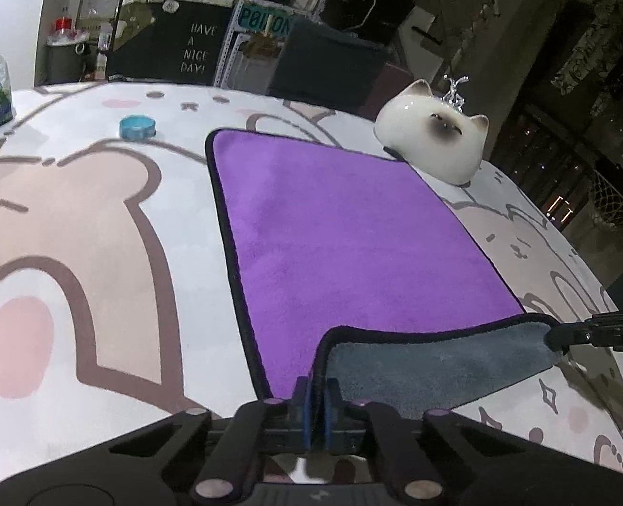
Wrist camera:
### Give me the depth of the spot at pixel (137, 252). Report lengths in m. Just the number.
0.209

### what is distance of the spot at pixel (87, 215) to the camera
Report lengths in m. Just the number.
0.216

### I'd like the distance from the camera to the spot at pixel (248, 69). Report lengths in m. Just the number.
1.788

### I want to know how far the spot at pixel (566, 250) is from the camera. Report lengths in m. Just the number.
0.578

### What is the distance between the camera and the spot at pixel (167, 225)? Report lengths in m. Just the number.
0.237

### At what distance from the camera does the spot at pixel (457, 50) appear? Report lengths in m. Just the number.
2.039

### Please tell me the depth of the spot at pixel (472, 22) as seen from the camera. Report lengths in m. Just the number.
1.881

